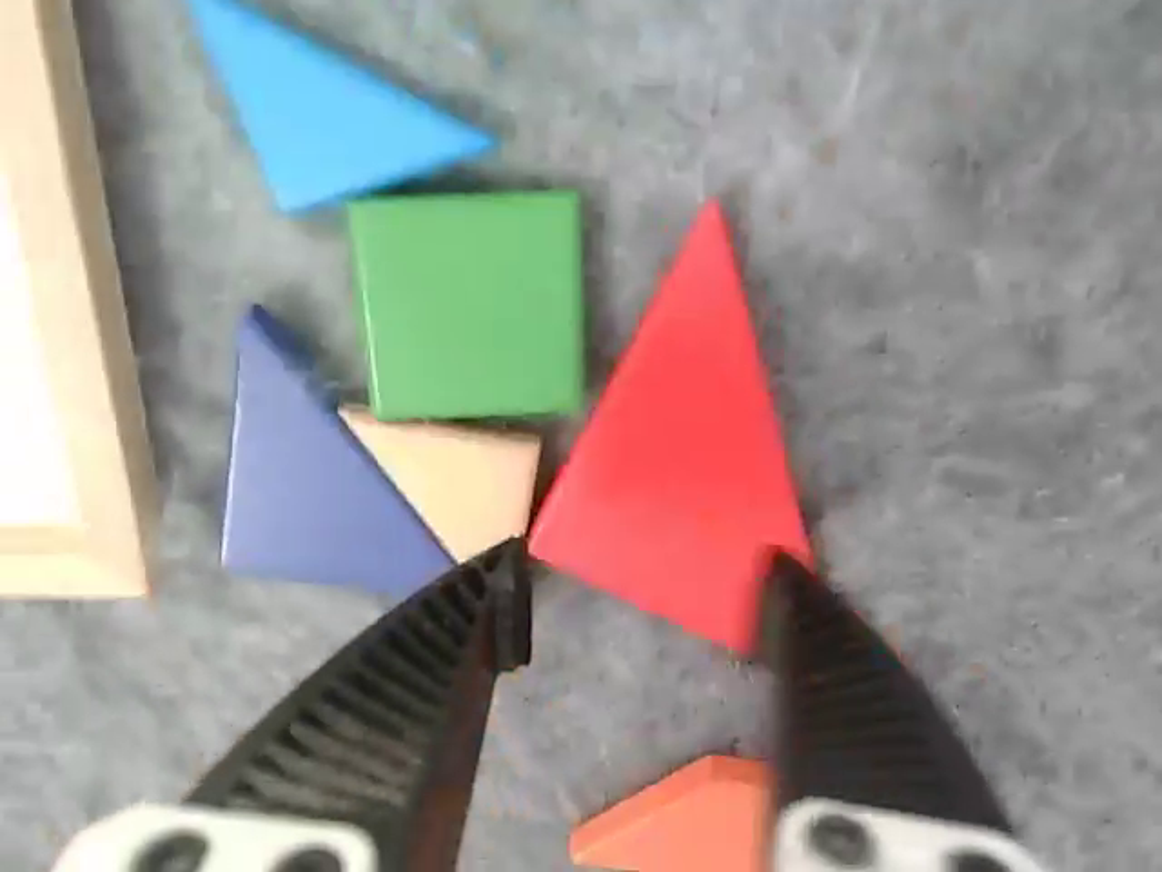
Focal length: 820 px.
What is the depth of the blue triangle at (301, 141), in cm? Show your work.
Real size ≈ 2.2 cm
Opposite edges: (273, 194), (347, 58)
Size in the image = √((347 - 273)² + (194 - 58)²) = 155 px
Distance = focal length · real size / size in the image = 820 · 2.2 / 155 = 11.6 cm
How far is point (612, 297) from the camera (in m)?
0.136
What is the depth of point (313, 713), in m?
0.089
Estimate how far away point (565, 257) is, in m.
0.125
